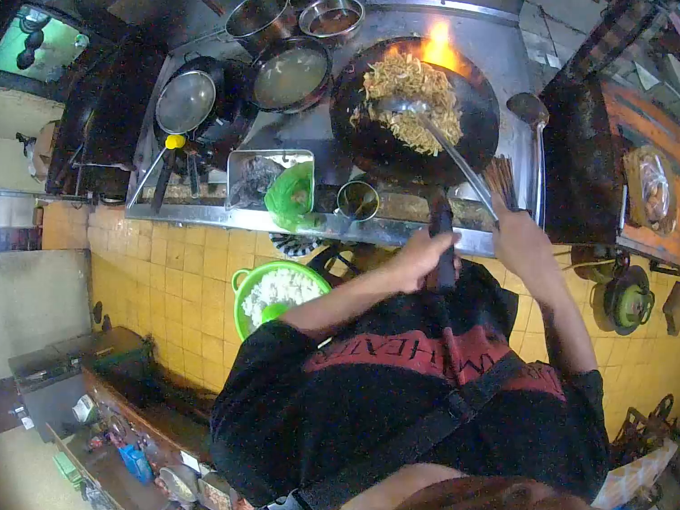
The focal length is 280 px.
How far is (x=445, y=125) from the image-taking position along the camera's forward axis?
56.7cm

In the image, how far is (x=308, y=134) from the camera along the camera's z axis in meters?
0.744

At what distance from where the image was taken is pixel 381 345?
265 mm

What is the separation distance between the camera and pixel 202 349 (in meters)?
1.639

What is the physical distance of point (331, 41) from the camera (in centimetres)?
68.1

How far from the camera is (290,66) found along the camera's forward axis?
0.709 m

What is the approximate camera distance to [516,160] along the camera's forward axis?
62.3 cm

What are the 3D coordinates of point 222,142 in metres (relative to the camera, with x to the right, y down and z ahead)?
(-0.372, -0.359, 0.776)

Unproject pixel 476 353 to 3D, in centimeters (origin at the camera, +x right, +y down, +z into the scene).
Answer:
(13.4, 9.6, 23.8)

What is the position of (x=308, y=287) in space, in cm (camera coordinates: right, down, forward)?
(-9.4, 9.8, 82.6)

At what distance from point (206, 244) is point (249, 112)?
1.100 metres

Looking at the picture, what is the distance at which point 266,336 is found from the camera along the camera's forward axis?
15.07 inches

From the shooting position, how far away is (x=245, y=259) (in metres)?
1.568

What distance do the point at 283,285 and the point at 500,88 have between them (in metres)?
0.915
